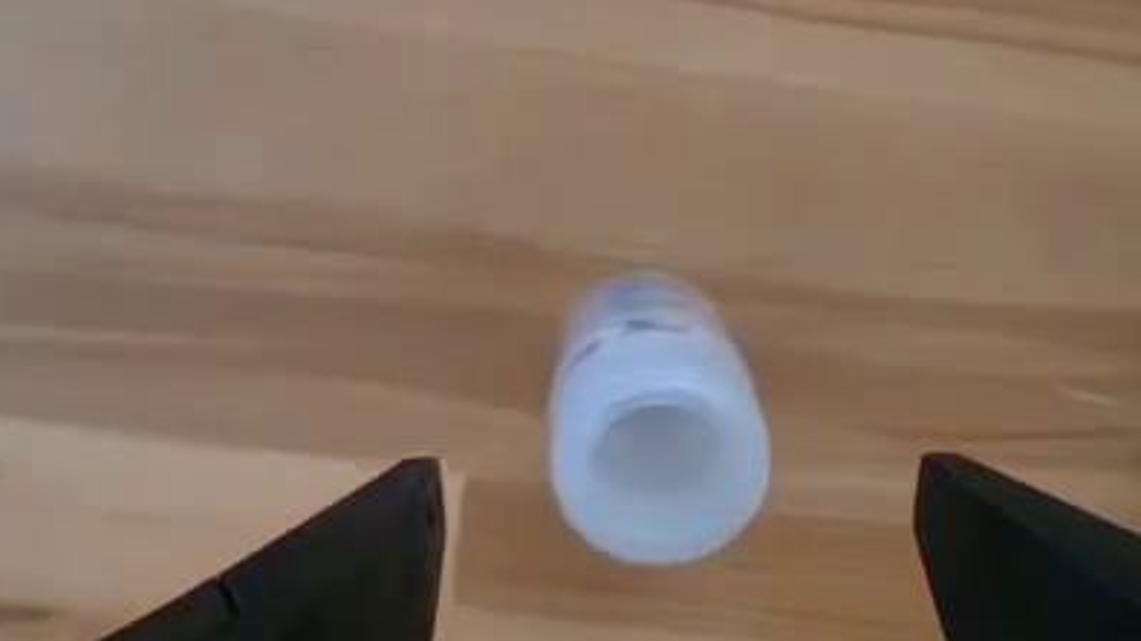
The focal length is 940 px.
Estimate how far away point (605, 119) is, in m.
0.184
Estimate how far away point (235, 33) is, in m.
0.178
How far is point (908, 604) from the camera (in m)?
0.215
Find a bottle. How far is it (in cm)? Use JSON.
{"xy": [660, 451], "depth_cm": 13.1}
